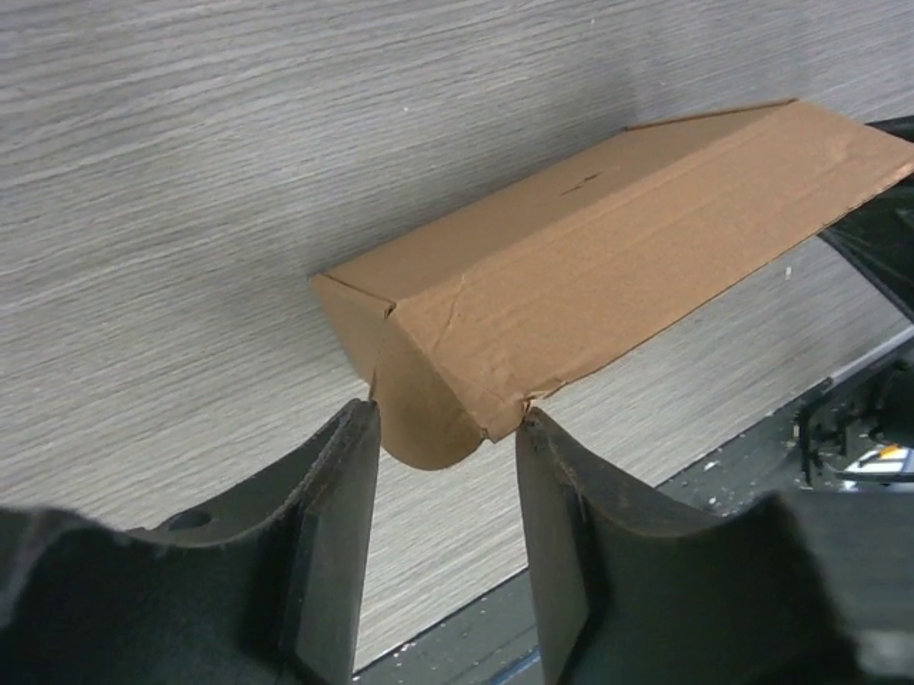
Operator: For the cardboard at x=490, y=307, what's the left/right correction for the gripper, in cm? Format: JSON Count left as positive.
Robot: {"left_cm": -1.2}
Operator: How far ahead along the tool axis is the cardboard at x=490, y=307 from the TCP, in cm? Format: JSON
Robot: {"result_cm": 2.5}
